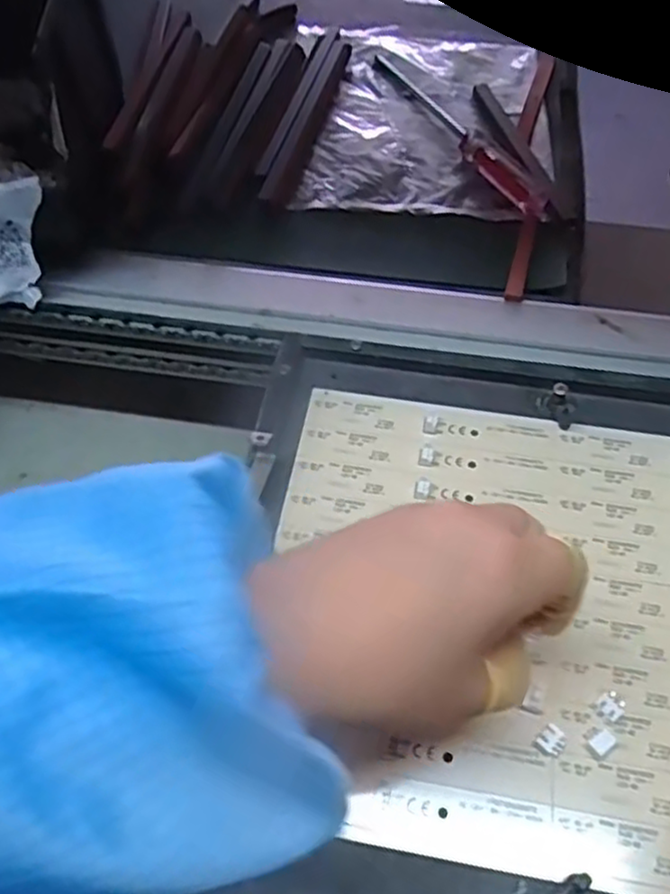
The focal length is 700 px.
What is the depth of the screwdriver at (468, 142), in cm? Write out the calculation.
Opposite edges: (375, 55), (548, 215)
Actual size across the line of sight ≈ 17.2 cm
Size in the image = √((548 − 375)² + (215 − 55)²) = 236 px
Depth = focal length × actual size / size in the image = 700 × 17.2 / 236 = 51.0 cm
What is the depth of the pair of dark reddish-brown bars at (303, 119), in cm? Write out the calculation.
Opposite edges: (343, 40), (265, 202)
Actual size across the line of sight ≈ 13.6 cm
Size in the image = √((343 − 265)² + (202 − 40)²) = 180 px
Depth = focal length × actual size / size in the image = 700 × 13.6 / 180 = 52.9 cm
